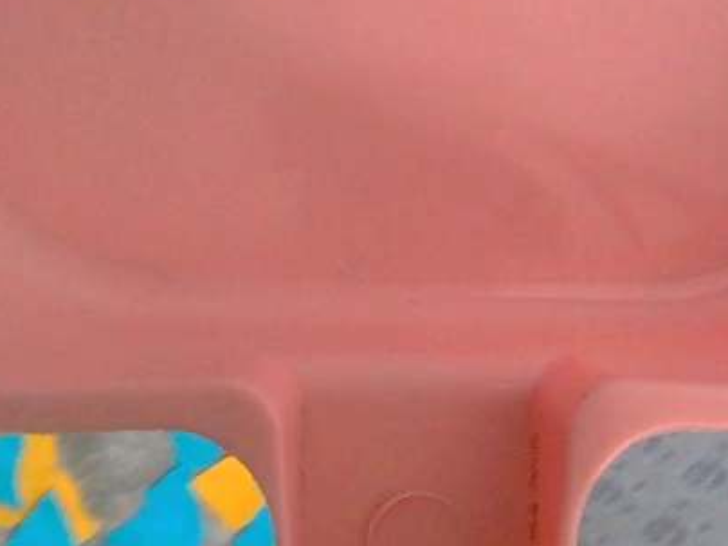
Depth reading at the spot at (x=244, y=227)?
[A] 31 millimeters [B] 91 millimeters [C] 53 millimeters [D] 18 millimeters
[B]
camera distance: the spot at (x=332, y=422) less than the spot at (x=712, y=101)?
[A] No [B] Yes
[B]
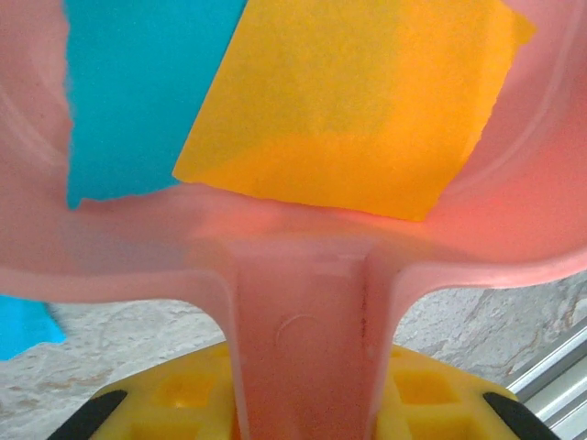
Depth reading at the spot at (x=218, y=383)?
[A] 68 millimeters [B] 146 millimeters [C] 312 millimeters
[A]
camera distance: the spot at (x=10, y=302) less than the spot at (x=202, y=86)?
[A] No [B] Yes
[A]
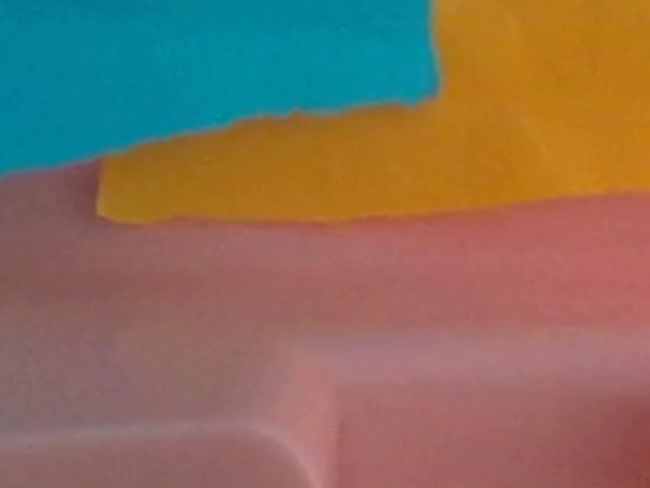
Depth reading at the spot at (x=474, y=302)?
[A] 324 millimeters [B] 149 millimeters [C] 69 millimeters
[C]
